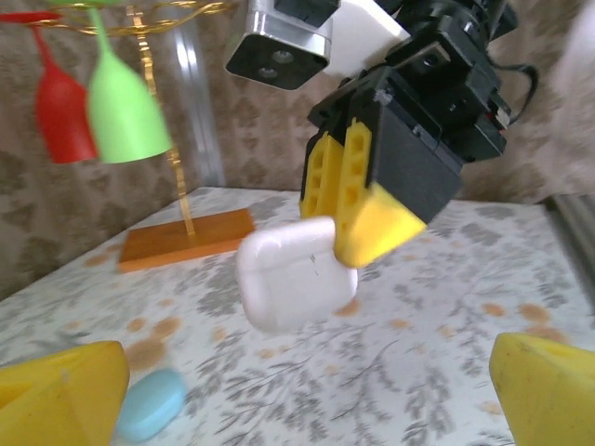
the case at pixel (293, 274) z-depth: 15.0cm
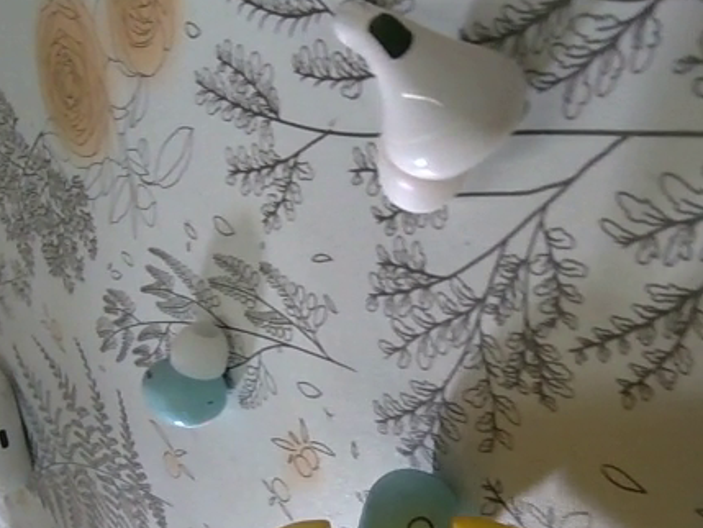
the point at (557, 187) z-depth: 7.6cm
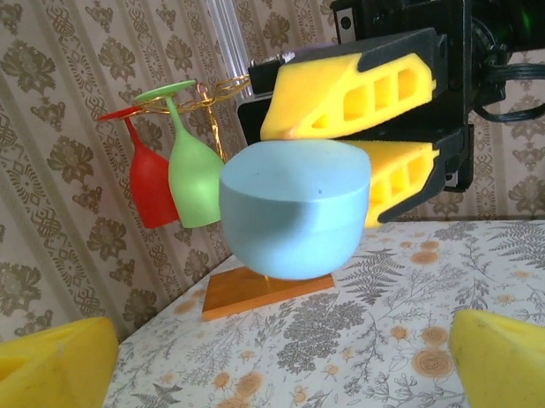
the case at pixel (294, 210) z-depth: 7.6cm
